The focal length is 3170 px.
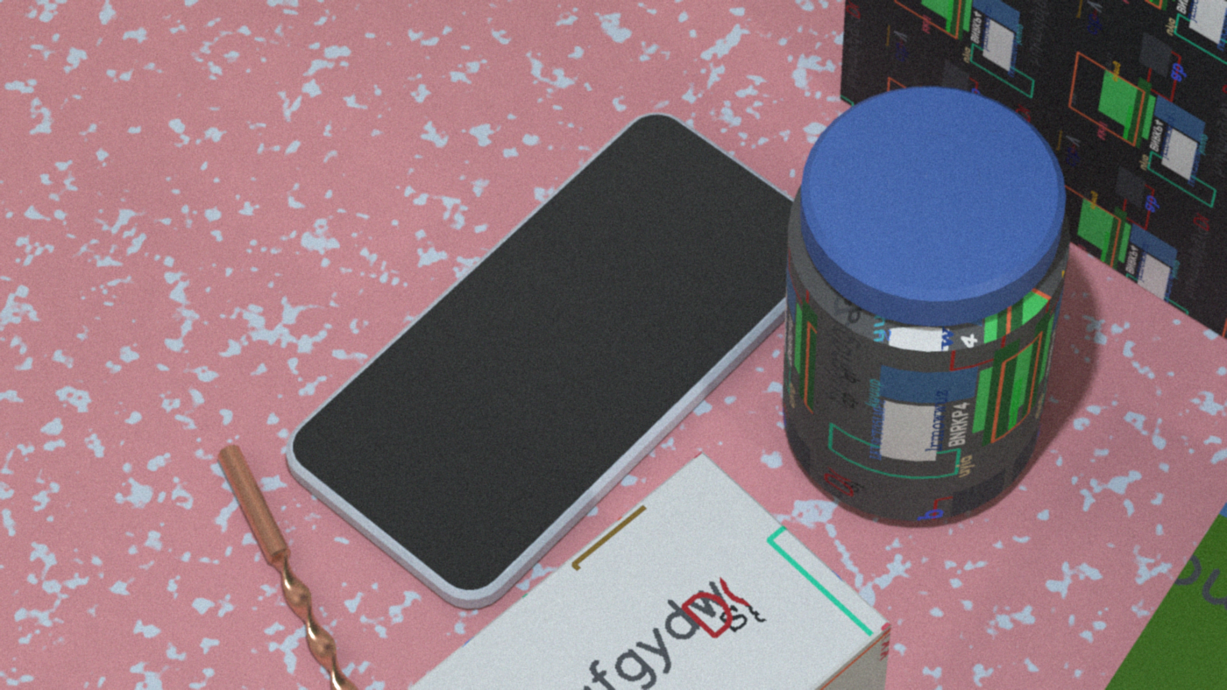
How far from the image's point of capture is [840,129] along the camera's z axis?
30.97 inches

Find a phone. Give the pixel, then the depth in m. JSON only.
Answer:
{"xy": [554, 361], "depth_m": 0.873}

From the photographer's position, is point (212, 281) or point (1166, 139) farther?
point (212, 281)

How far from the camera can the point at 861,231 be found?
0.77 m

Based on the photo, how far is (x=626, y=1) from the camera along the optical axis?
37.44 inches

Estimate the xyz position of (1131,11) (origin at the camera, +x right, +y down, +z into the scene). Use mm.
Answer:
(131, -85, 805)

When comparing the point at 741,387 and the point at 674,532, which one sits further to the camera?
the point at 741,387

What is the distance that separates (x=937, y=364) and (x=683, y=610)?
3.52 inches

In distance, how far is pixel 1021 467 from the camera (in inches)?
33.46

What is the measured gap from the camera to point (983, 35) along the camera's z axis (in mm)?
856

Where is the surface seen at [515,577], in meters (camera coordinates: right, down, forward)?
(-0.026, 0.062, 0.842)

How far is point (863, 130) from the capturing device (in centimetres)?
78.6

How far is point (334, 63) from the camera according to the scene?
3.089ft

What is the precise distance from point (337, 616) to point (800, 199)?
6.74 inches

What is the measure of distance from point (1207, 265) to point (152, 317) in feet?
0.96

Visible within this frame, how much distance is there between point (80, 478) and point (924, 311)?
0.810ft

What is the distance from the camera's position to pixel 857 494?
84.2cm

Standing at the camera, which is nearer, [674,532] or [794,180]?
[674,532]
